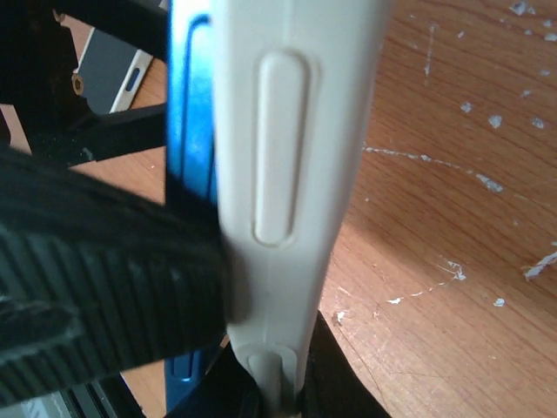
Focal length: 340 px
> Which object lies further away from the lens, the spot at (59, 32) or the spot at (493, 371)?
the spot at (493, 371)
> How far are the spot at (543, 102) and the spot at (285, 378) from each other? (Unit: centimeters)
13.6 centimetres
> depth from camera for the spot at (526, 196)
(Unit: centimeters)
12.8 centimetres
> From the camera's point of view, which is nearer: the spot at (442, 68) or the spot at (285, 378)?
the spot at (285, 378)
